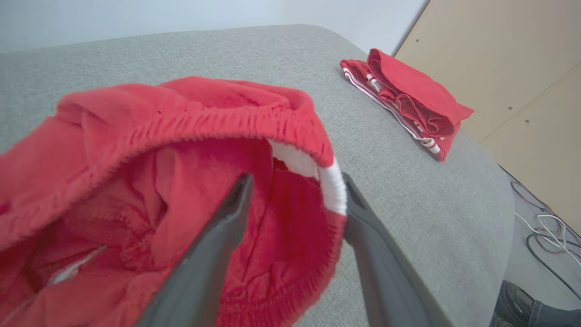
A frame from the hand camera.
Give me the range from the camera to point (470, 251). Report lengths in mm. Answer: around 222 mm
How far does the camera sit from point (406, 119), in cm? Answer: around 28.6 cm
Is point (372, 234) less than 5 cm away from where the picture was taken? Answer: nope
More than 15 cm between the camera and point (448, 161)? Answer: yep
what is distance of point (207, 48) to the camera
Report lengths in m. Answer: around 0.260 m
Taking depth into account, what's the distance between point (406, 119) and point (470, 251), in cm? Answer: around 16.7 cm
